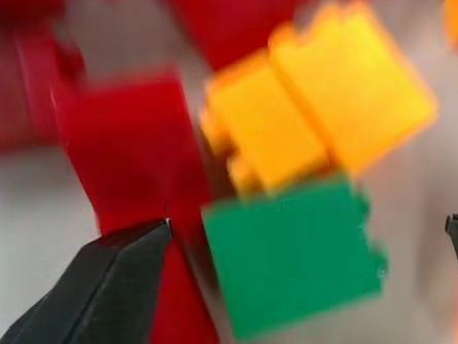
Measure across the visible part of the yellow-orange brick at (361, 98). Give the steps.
True size ≈ 3.9 cm
Opposite edges: (311, 27), (395, 146)
Size in pixels = √((395 - 311)² + (146 - 27)²) = 146 px
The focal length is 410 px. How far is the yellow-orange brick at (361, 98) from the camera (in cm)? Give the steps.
Depth = focal length × true size / size in pixels = 410 × 3.9 / 146 = 11.0 cm
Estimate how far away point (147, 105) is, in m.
0.100
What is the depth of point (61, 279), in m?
0.068
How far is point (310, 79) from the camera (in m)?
0.105
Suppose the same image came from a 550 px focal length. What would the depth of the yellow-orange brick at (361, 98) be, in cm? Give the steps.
Depth = focal length × true size / size in pixels = 550 × 3.9 / 146 = 14.7 cm
